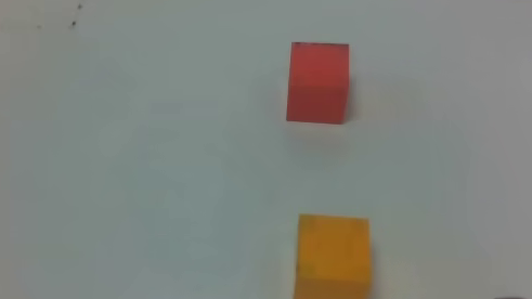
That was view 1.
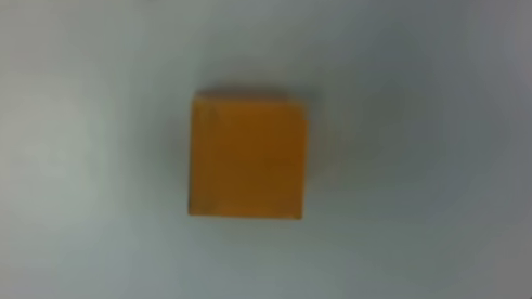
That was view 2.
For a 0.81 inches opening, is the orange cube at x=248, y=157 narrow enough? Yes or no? no
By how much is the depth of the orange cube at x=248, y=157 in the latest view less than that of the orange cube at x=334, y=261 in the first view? 5.3 inches
